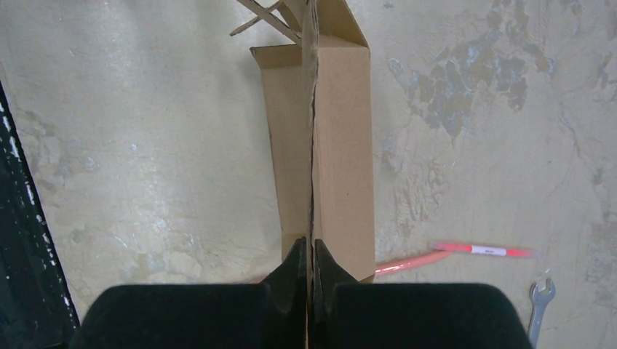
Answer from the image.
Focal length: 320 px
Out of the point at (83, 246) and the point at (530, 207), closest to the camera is the point at (83, 246).
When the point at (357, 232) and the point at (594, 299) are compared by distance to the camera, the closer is the point at (357, 232).
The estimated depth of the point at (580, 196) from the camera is sixteen inches.
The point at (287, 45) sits twelve inches from the camera.
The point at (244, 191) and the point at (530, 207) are fourteen inches apart.
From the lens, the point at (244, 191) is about thirteen inches away.
